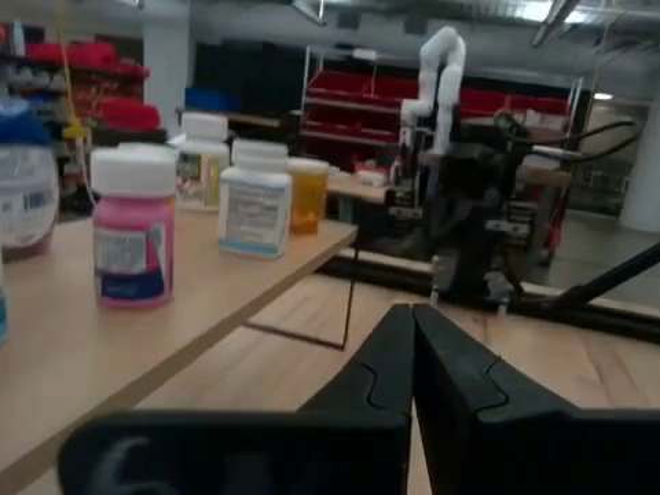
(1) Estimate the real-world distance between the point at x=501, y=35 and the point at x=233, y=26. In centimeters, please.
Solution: 266.8 cm
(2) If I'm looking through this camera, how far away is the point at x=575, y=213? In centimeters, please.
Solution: 474.4 cm
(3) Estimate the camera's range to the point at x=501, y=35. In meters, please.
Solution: 4.258 m
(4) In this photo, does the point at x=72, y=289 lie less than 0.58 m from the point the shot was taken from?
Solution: yes
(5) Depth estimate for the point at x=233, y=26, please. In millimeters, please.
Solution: 4555 mm
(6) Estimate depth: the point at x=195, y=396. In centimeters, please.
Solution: 40.8 cm
